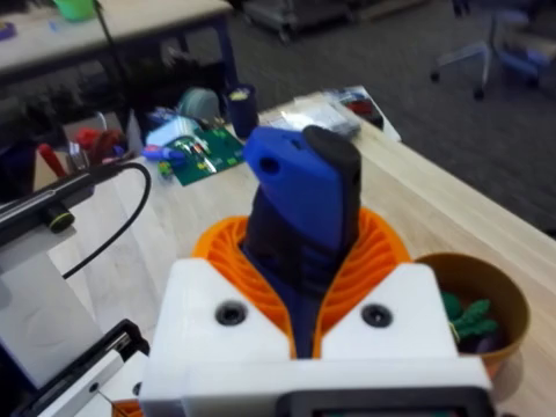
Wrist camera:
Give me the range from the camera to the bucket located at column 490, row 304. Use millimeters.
512 mm
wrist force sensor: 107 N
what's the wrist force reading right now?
The wrist force sensor reads 107 N.
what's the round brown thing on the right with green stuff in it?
It's a bowl, with some green and dark items inside.
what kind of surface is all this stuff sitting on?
It's sitting on a light wooden tabletop.
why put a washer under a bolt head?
It spreads the clamping load over a wider area and protects the surface underneath.
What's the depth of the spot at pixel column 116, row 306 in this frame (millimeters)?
611 mm
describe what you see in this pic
A white gripper with orange ribbed fingers is holding a blue and black object over a light wooden table, with a brown bowl on the right and assorted tools and parts in the background.
